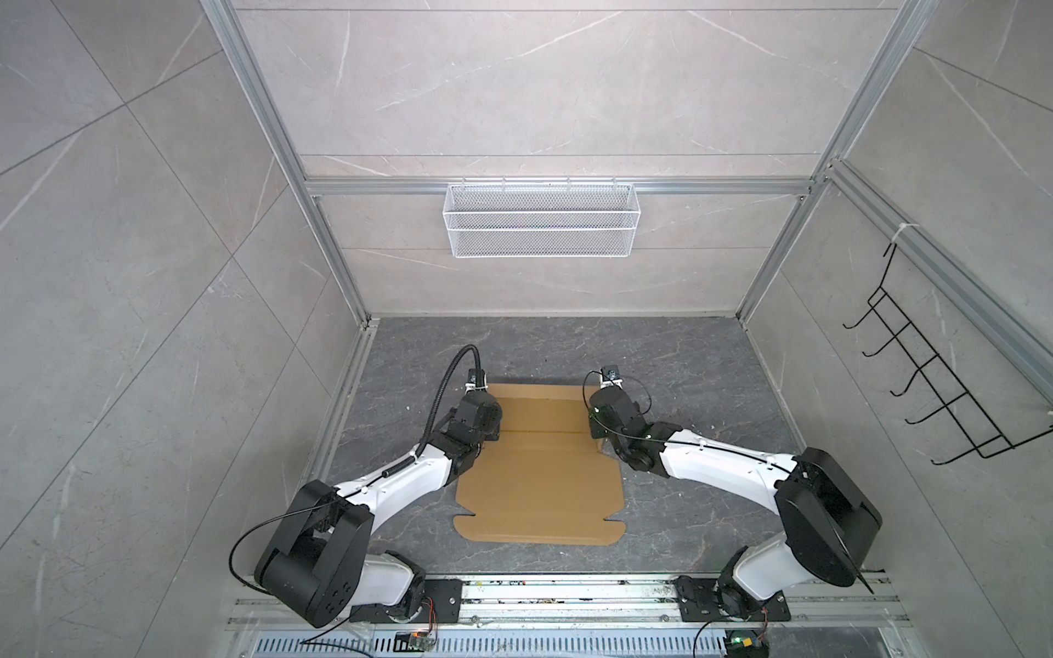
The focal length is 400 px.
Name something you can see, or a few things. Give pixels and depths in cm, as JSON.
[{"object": "white wire mesh basket", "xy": [477, 219], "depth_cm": 91.9}]
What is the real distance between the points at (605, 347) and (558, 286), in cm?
22.9
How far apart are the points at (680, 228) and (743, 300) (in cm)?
36.2
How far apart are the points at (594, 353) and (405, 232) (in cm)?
60.8
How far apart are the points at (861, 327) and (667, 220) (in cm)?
48.6
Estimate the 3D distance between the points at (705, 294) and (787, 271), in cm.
21.8
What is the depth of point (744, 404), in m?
1.039
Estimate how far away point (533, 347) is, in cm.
115.7
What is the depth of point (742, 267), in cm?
114.6
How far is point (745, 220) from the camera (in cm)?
103.1
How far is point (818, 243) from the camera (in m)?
0.962
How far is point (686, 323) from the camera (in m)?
1.225
